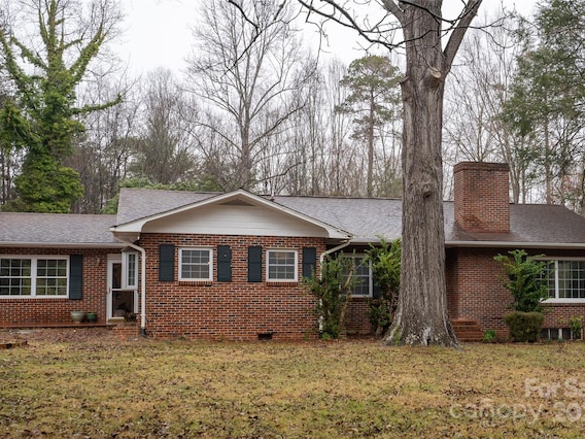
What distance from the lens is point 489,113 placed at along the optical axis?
30.5 meters

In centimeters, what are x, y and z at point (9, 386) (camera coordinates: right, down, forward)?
(-368, 218, 922)

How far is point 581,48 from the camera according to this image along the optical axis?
72.5 ft

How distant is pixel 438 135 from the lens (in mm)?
14812

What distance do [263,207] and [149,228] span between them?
2.64 metres

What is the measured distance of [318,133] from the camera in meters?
34.4

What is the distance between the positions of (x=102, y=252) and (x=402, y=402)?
13235mm

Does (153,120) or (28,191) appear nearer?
(28,191)

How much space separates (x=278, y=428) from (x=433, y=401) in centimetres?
231

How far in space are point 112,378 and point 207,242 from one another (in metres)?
6.48

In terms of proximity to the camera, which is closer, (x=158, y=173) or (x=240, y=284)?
(x=240, y=284)

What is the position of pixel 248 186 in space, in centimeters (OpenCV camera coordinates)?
(-197, -151, 3176)

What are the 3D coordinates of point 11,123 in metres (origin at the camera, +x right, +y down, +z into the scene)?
(-10.87, -3.73, 27.46)

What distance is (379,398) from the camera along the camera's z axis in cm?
890

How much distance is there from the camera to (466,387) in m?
9.69

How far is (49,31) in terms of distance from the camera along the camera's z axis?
30295 mm

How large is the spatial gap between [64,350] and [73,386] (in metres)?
4.00

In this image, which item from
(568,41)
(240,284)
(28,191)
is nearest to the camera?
(240,284)

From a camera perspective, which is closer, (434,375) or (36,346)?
(434,375)

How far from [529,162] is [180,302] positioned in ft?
44.7

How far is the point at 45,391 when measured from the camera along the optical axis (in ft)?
29.6

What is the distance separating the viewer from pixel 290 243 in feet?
55.0

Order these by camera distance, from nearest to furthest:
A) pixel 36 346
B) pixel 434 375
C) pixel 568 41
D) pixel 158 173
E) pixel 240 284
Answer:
pixel 434 375, pixel 36 346, pixel 240 284, pixel 568 41, pixel 158 173
